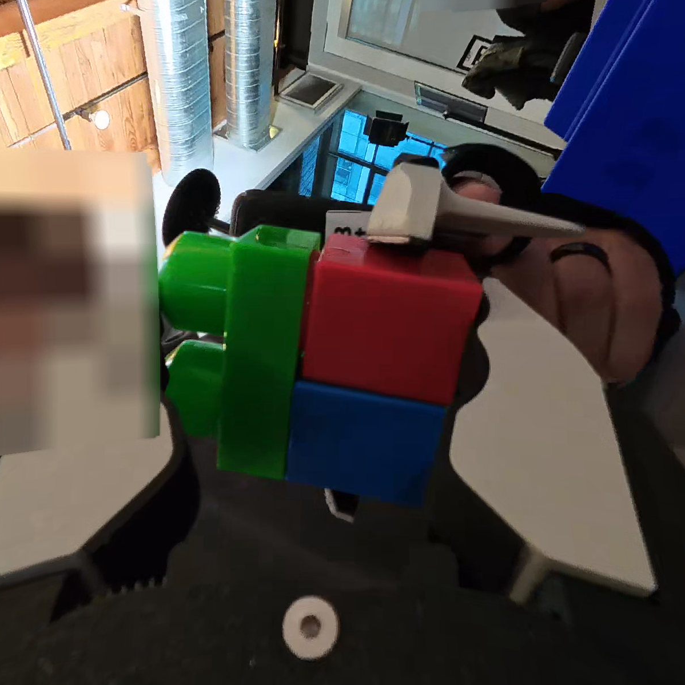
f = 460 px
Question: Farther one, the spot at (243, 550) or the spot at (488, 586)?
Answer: The spot at (243, 550).

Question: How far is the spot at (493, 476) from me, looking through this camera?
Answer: Around 0.073 metres.

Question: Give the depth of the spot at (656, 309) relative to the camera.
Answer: Around 0.181 metres.

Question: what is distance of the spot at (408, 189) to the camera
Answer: Around 0.110 metres.

